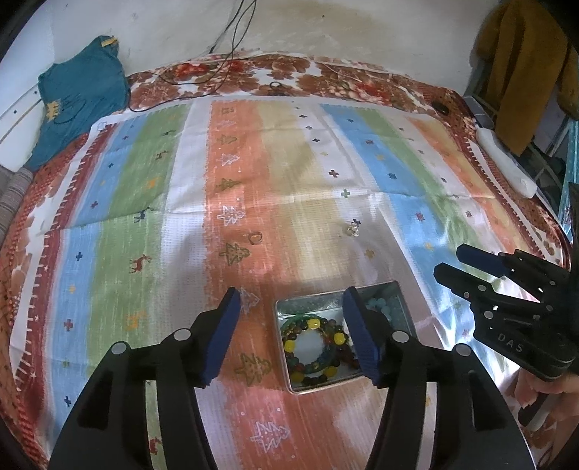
Guess how far the spot at pixel (208, 345) is from the lens. No need to be exact. Answer: 75 millimeters
If you measured straight from the small metal tin at (309, 302) to the spot at pixel (124, 204) with a ruler, what would you get? No need to be exact. Answer: 336 millimeters
Would the small metal tin at (309, 302) be more than 400 millimeters from the camera in this shot? Answer: No
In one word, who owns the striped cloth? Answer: Unknown
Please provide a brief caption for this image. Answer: Gripper above a striped cloth with trinkets
what depth is the spot at pixel (116, 276) at
No need to be exact. Answer: 245 millimeters
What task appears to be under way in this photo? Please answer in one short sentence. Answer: Small items of jewellery appear to be being sorted between the cloth and a metal container.
